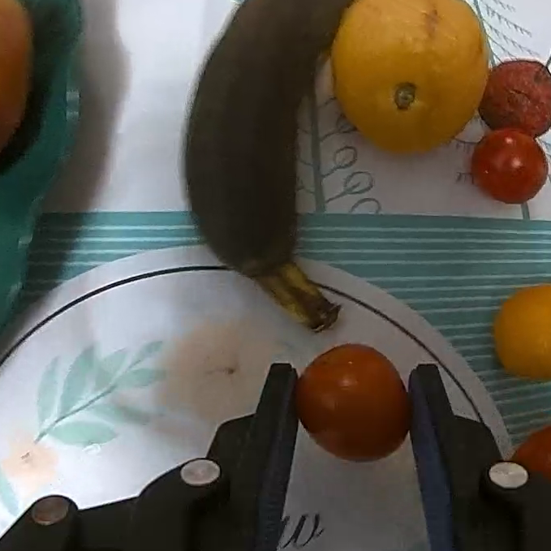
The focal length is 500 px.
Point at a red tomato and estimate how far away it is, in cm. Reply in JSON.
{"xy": [352, 399], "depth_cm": 10.9}
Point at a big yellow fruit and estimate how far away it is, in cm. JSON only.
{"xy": [408, 67], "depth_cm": 13.5}
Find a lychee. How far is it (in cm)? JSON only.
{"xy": [520, 97], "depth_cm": 16.8}
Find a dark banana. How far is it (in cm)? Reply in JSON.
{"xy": [257, 128], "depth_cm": 13.4}
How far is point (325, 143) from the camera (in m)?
0.168
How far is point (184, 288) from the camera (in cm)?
14.5
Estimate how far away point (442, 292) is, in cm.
16.7
